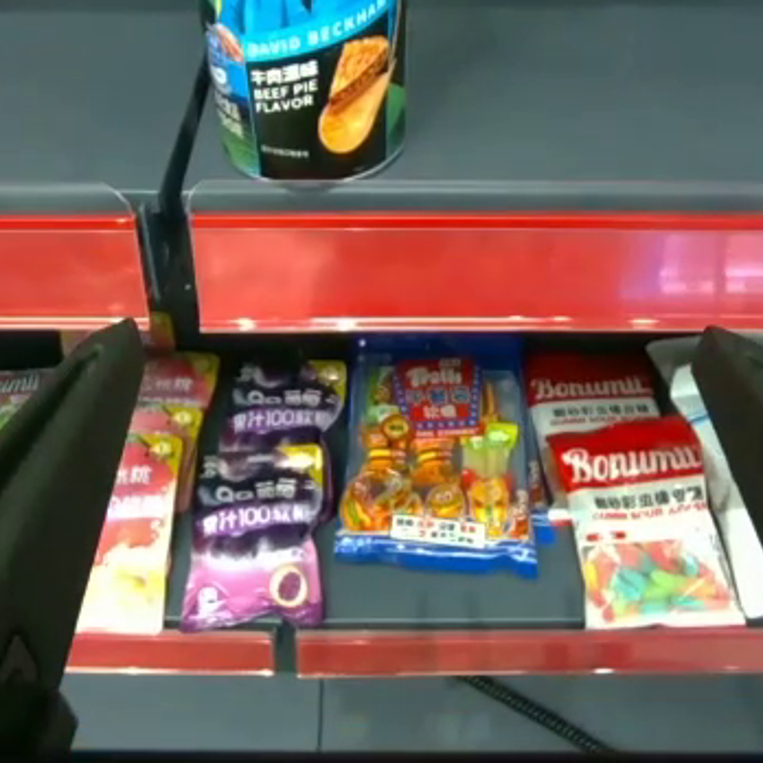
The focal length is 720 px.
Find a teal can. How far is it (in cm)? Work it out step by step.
Location: (305, 73)
Edges: (211, 76), (402, 76)
Span in the image = 402 - 211 = 191 px
Real span ≈ 5.9 cm
Distance from the camera = focal length × real span / span in the image = 720 × 5.9 / 191 = 22.2 cm
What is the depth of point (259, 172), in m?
0.237
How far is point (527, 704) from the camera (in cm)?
89.5
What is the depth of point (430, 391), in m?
0.648
